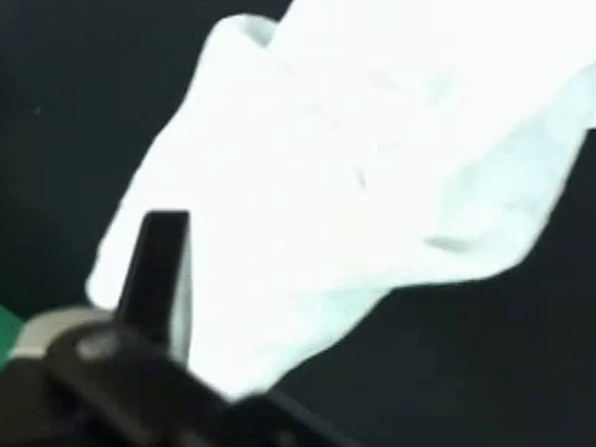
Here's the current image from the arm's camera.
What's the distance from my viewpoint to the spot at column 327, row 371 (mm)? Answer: 512 mm
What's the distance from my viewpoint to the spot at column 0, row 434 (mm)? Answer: 112 mm
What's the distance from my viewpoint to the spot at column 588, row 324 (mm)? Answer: 445 mm
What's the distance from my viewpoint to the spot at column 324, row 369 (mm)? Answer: 512 mm
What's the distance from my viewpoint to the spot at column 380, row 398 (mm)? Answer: 505 mm
